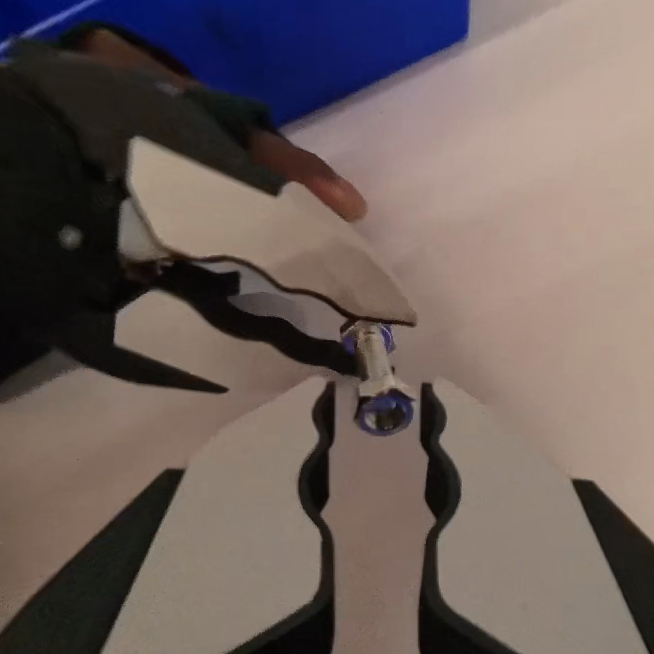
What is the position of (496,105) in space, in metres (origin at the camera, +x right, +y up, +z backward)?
(0.095, 0.115, -0.304)

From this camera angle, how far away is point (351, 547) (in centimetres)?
21.2

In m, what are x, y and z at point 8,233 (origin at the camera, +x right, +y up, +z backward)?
(-0.091, 0.024, -0.170)

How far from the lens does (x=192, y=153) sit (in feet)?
0.50

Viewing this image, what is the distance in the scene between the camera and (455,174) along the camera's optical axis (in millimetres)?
290

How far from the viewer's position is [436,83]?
32.5 cm

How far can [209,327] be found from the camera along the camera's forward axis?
17.4cm

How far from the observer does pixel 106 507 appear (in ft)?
0.84

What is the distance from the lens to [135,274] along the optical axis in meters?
0.19

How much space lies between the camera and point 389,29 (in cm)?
31.3

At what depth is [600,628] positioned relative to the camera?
2.26 inches

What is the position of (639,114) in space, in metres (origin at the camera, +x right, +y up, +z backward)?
(0.160, 0.103, -0.273)

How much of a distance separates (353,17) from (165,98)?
0.19 meters
